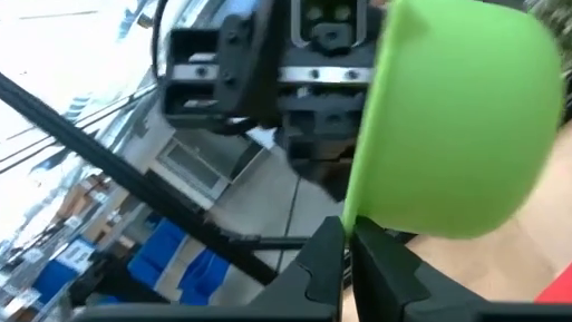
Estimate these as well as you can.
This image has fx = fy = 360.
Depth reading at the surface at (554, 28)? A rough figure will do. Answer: Its depth is about 35cm.
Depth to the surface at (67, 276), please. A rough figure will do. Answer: 290cm or so.
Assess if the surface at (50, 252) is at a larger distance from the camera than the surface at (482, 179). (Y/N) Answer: Y.
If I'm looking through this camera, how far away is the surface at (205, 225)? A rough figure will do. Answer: Maybe 68cm.
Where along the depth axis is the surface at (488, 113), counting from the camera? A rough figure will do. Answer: Roughly 10cm from the viewpoint.
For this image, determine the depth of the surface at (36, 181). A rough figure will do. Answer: It's about 384cm away.
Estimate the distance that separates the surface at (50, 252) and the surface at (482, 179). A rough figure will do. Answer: Around 352cm.
